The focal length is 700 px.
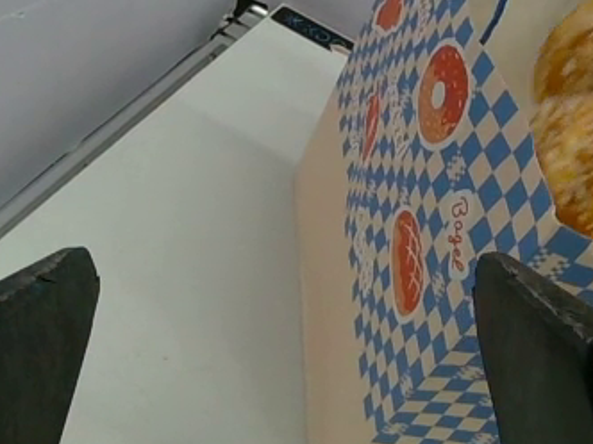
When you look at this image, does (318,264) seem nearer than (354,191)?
No

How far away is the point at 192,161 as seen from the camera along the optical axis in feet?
1.917

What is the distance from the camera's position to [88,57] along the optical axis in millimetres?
547

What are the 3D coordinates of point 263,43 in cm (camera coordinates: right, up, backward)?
(-3.3, 18.2, -70.9)

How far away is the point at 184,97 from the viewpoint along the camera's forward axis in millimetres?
632

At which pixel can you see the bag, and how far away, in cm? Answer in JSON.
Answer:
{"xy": [418, 218], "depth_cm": 32.4}

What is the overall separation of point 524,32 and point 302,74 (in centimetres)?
29.0

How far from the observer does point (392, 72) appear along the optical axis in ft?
1.294

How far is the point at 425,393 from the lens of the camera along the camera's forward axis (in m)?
0.315

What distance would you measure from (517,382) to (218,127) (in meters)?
0.520

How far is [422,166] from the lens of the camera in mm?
327

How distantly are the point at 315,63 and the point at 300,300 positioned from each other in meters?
0.289

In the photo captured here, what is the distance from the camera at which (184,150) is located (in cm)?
59.0

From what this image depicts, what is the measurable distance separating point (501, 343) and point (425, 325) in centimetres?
17.9

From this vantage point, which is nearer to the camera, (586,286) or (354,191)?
(586,286)

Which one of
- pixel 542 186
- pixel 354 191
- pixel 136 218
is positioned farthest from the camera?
pixel 136 218

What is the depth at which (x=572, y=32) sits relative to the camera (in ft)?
0.903

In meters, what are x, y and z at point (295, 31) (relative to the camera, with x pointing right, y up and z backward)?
(-0.001, 0.203, -0.737)
